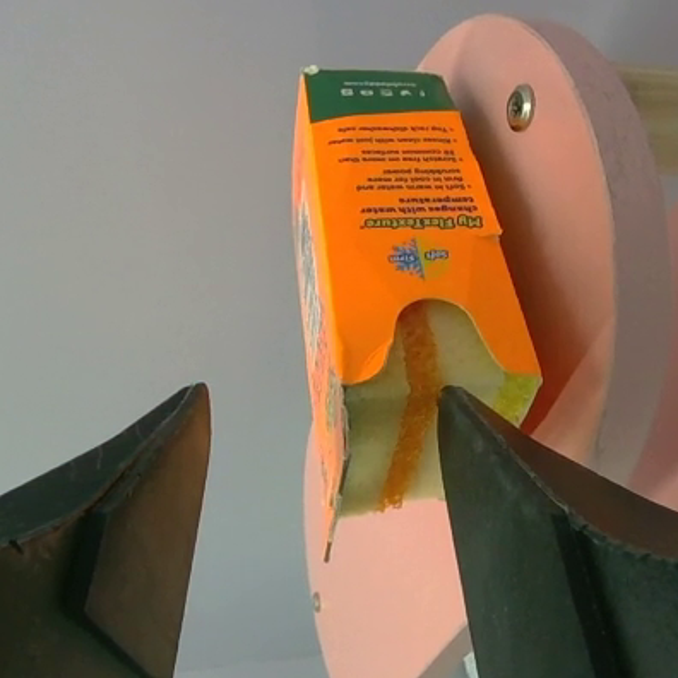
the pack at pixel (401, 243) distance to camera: 166 millimeters
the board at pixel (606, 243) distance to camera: 152 millimeters
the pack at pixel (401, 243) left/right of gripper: right
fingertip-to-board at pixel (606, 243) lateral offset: 65 millimeters to the right
